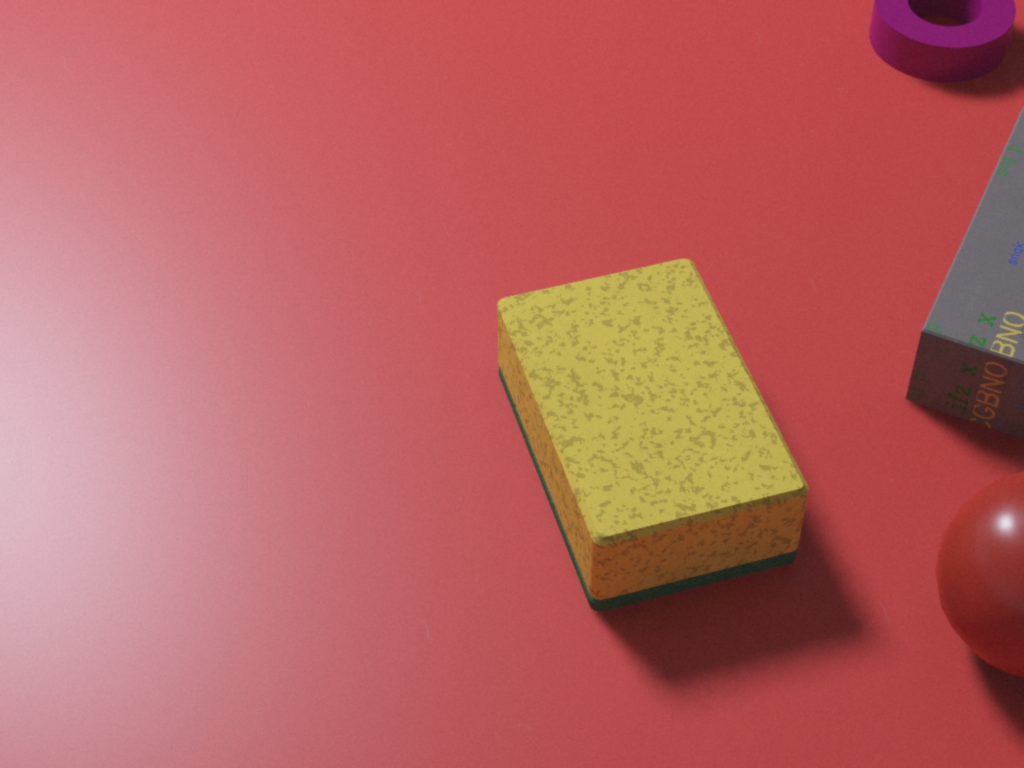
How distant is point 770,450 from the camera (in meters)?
0.61

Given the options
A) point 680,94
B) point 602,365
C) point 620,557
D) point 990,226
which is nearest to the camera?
point 620,557

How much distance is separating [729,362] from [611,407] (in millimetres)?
46

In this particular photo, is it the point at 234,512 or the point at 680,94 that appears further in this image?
the point at 680,94

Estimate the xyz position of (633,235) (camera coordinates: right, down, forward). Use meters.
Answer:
(0.048, -0.059, 0.734)

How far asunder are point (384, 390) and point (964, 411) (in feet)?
0.69

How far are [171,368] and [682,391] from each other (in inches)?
7.66

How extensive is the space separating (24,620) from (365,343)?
16.4 cm

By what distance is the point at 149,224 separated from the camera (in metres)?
0.74

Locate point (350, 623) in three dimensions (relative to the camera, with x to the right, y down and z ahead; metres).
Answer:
(-0.054, 0.079, 0.614)

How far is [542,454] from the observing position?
63.7cm

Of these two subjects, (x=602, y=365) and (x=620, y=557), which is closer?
(x=620, y=557)

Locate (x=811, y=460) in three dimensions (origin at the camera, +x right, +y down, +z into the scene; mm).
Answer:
(106, 27, 659)

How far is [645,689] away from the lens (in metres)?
0.60

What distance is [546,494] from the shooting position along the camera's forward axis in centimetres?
64.6

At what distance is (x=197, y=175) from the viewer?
759 millimetres

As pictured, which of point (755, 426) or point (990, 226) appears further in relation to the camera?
point (990, 226)

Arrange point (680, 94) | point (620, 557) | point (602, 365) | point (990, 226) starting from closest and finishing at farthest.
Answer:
point (620, 557), point (602, 365), point (990, 226), point (680, 94)

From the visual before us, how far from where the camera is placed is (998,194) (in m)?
0.69

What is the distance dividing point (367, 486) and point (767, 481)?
14.3cm

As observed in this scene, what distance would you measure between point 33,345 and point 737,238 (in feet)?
0.90

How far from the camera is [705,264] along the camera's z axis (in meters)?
0.72

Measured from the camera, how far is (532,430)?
64.5cm
